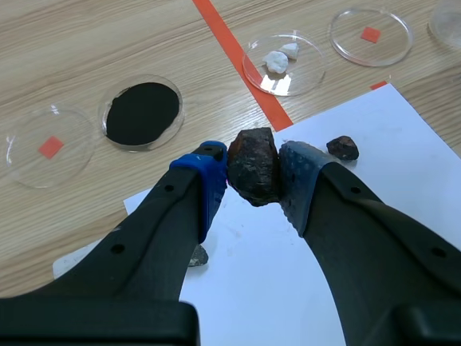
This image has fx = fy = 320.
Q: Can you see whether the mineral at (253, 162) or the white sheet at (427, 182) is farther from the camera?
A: The white sheet
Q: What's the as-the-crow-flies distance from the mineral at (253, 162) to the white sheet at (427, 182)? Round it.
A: Approximately 22 centimetres
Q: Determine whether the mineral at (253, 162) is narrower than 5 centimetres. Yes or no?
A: Yes
